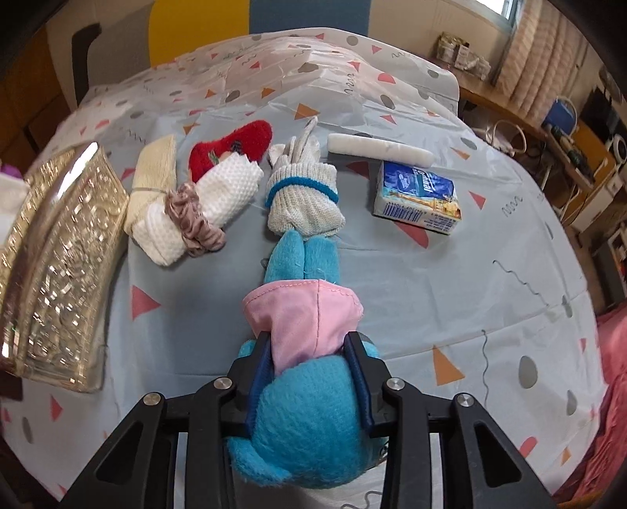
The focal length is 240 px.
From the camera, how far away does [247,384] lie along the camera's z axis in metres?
0.08

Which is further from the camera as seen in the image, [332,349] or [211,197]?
[211,197]

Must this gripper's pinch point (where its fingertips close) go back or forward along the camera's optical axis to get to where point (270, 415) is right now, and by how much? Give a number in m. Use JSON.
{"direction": "back", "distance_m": 0.055}

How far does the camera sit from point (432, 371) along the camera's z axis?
0.14m

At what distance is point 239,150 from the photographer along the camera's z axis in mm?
195

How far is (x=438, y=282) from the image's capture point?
0.17 m

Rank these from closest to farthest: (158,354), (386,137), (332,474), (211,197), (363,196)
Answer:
(332,474), (158,354), (211,197), (363,196), (386,137)

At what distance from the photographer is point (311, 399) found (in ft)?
0.26

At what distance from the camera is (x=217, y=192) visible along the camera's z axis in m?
0.16

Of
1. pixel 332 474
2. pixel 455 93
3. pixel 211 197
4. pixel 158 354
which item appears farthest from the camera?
pixel 455 93

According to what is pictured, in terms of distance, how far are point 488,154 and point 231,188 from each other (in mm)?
379

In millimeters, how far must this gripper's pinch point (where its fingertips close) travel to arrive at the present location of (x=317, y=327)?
25

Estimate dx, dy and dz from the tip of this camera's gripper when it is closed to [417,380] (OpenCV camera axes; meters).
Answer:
(0.071, 0.034, 0.007)

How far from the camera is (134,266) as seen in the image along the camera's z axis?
153mm

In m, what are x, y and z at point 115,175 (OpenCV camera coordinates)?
(-0.158, -0.080, 0.138)

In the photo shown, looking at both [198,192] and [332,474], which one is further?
[198,192]

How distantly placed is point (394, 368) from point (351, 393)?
72 millimetres

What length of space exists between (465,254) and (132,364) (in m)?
0.28

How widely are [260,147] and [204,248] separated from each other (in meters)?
0.11

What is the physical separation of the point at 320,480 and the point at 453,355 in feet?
0.42

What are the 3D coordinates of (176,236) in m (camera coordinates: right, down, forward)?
(-0.089, -0.025, 0.145)

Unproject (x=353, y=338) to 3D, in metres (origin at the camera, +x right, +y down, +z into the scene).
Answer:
(0.022, 0.031, 0.110)

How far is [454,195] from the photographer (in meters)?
0.18

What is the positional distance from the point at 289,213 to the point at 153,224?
0.310 ft

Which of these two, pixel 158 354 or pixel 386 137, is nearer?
pixel 158 354

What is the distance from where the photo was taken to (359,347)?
0.341 feet

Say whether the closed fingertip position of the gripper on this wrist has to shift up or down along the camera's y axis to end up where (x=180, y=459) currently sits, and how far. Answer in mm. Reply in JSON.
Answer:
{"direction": "down", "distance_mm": 82}
